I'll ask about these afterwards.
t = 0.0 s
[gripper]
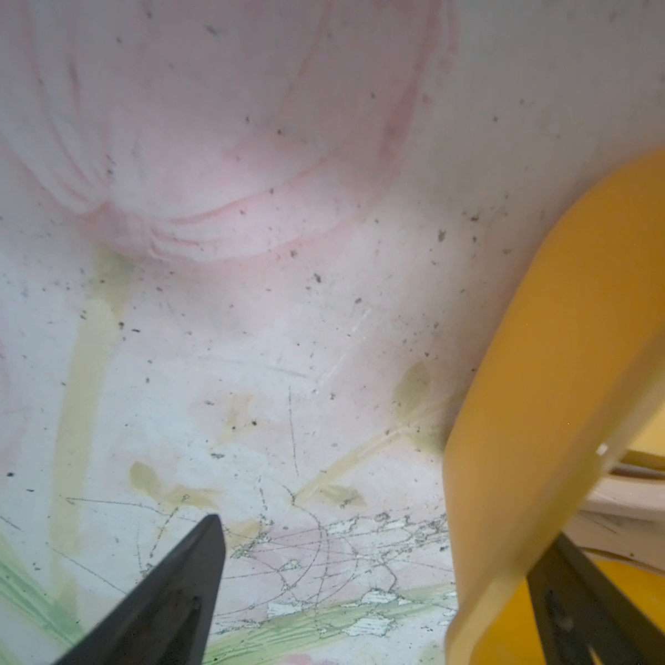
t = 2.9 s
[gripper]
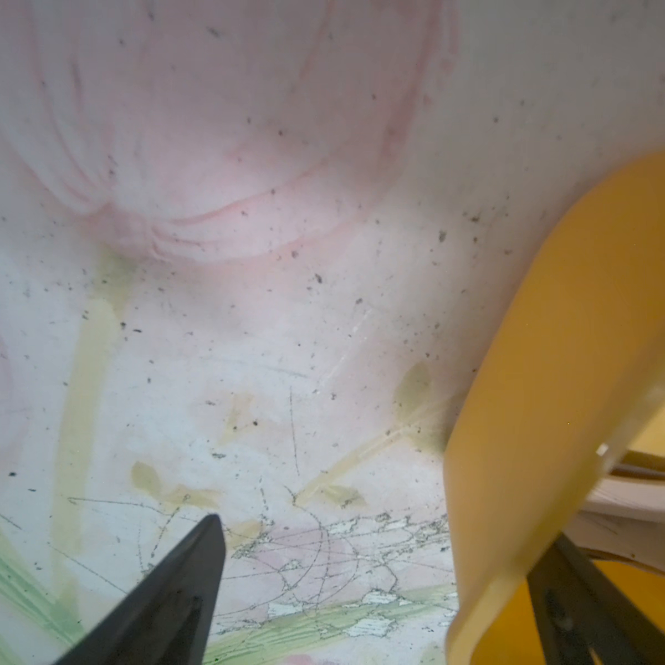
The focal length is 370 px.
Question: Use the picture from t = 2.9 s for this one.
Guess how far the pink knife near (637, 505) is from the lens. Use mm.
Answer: 149 millimetres.

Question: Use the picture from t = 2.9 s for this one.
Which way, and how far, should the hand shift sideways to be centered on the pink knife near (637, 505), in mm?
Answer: 104 millimetres to the right.

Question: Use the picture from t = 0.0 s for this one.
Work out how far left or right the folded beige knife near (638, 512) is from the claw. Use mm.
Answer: 106 millimetres to the right.

